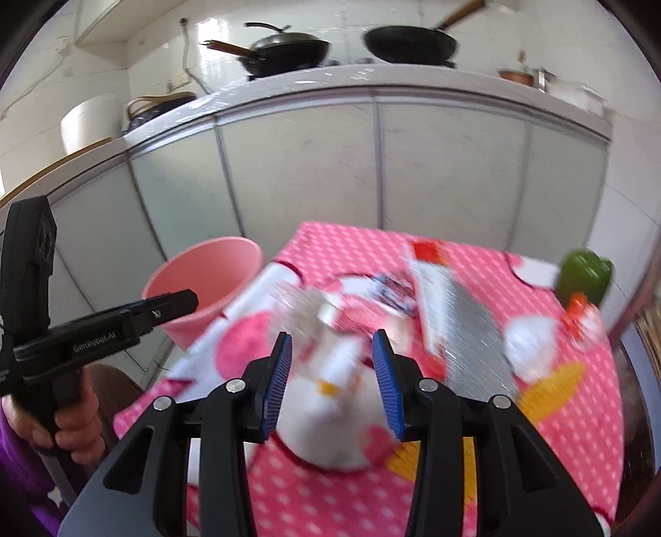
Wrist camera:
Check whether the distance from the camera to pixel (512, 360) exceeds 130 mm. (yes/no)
yes
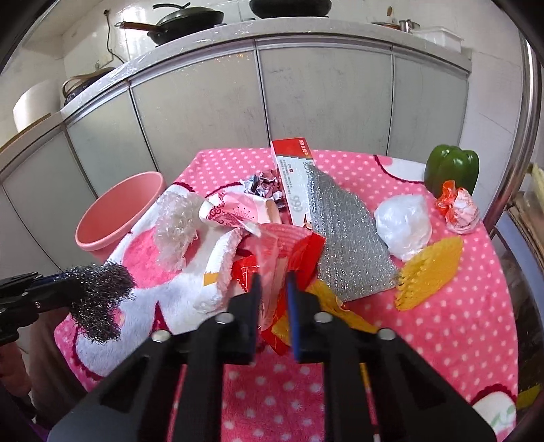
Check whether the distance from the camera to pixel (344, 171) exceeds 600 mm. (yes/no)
no
